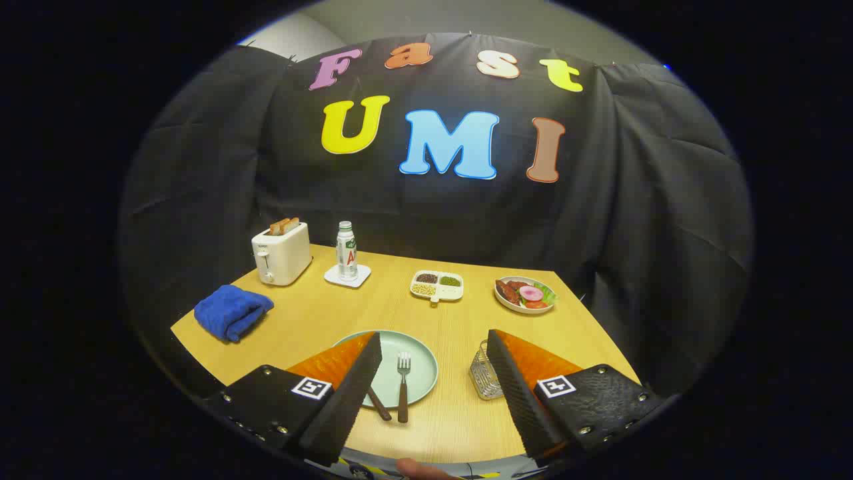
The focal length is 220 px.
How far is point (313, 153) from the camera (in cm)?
76.9
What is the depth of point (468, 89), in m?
0.611
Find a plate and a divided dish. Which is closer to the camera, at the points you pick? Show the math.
Plate: pixel (424, 364), depth ≈ 35.4 cm
Divided dish: pixel (436, 285), depth ≈ 64.7 cm
Compare the depths: 35.4 < 64.7
Answer: plate
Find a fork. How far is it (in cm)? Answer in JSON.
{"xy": [403, 386], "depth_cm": 30.2}
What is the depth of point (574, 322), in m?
0.495
